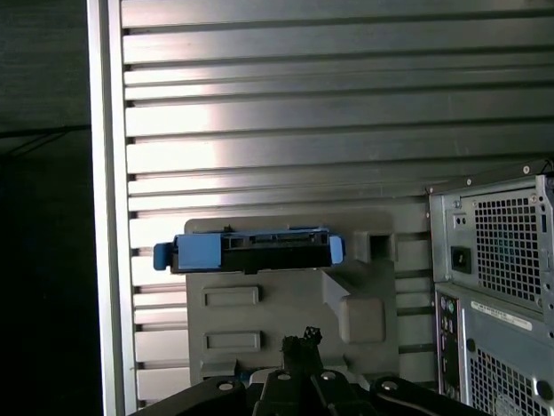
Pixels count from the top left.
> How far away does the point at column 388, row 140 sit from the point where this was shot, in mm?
It's roughly 374 millimeters from the lens.
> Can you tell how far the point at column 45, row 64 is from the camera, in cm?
About 115.1 centimeters.
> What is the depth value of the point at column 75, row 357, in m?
Its depth is about 1.130 meters.
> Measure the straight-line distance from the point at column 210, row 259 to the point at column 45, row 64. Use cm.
Just about 128.6 centimeters.
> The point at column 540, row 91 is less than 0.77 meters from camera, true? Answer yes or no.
Yes
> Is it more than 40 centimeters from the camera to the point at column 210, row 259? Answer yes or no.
No
